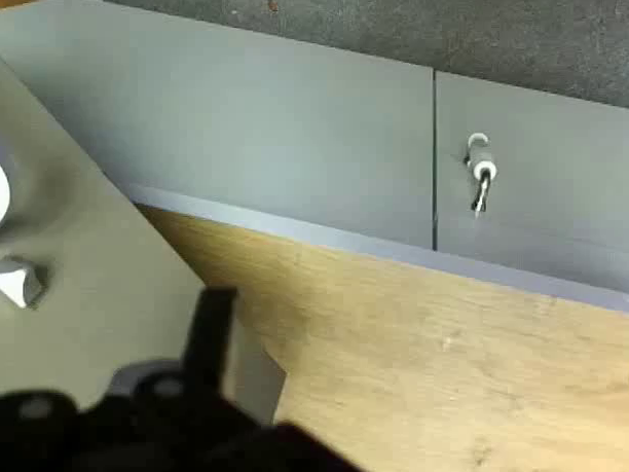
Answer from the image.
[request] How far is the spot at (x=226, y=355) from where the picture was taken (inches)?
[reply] 5.2 in
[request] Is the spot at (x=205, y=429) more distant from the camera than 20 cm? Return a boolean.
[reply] False
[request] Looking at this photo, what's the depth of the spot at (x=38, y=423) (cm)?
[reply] 10.3 cm
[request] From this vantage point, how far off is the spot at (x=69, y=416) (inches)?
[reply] 4.2 in
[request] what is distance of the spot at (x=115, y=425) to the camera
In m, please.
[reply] 0.112 m
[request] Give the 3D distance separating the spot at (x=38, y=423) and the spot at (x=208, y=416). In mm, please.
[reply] 24 mm
